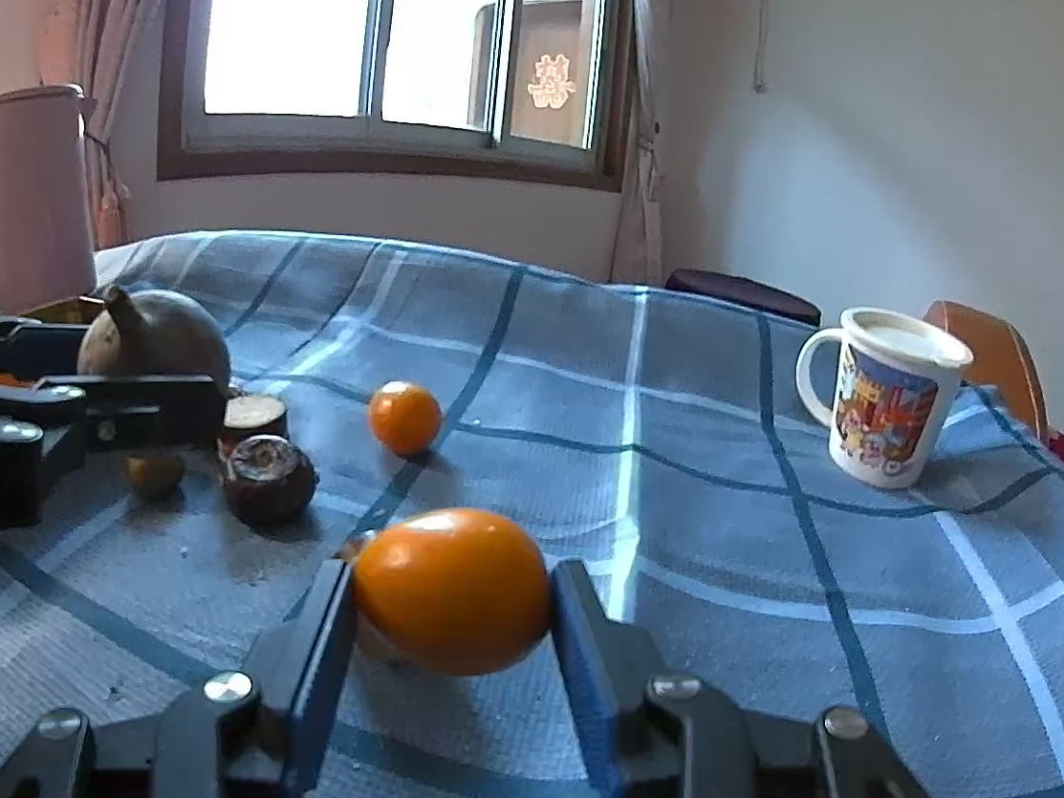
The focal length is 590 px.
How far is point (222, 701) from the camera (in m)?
0.071
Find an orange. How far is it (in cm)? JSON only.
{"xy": [452, 590], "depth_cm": 10.3}
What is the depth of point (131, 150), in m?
1.023
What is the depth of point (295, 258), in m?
0.505
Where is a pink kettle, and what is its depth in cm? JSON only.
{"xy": [22, 205], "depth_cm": 40.1}
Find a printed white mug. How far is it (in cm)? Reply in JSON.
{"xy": [898, 365], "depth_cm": 26.5}
